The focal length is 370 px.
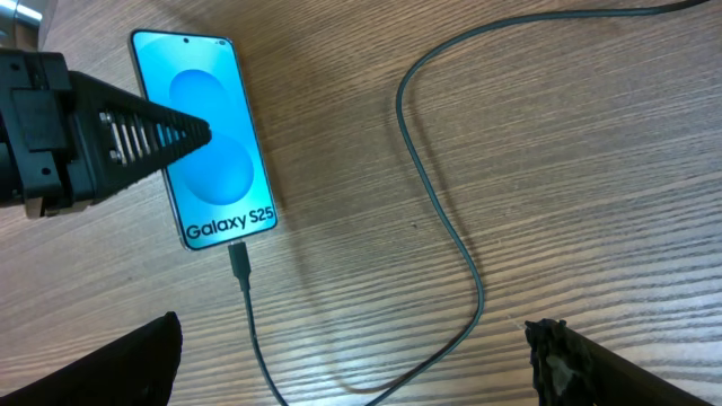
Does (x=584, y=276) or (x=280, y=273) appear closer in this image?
(x=584, y=276)

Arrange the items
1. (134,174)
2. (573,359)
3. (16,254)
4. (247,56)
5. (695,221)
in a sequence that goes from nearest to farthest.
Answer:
(573,359)
(134,174)
(695,221)
(247,56)
(16,254)

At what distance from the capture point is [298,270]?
294 mm

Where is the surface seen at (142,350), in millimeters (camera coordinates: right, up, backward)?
(-46, -32, -77)

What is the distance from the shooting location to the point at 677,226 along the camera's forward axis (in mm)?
227

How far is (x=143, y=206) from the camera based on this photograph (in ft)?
1.05

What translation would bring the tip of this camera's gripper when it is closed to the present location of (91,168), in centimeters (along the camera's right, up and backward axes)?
(-13.4, 5.2, -8.8)

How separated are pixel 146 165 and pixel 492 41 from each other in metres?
0.23

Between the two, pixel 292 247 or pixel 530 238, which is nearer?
pixel 530 238

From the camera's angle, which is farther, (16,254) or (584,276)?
(16,254)

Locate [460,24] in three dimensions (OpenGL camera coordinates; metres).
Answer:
(0.069, 0.118, -0.241)

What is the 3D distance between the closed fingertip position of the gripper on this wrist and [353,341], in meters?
0.21

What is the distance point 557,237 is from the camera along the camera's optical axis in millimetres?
245

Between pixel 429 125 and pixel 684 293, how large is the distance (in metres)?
0.20

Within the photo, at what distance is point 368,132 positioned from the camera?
0.871 feet

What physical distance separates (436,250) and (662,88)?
0.17m

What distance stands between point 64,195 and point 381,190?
0.615 feet

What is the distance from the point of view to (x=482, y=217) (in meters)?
0.26

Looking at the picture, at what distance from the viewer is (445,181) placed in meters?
0.26

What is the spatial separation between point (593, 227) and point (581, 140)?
58mm

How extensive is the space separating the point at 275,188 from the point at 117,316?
0.21 m

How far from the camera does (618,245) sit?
0.776 ft

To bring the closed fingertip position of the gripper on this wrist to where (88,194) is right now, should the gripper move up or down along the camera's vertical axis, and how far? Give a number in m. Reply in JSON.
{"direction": "up", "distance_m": 0.039}

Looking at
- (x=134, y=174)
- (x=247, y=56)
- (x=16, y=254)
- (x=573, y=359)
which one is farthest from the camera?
(x=16, y=254)

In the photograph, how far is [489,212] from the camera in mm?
253

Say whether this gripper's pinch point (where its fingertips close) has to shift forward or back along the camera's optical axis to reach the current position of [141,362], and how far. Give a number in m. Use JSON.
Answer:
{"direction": "back", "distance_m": 0.018}

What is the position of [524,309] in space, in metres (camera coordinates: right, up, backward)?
(0.117, -0.076, -0.256)
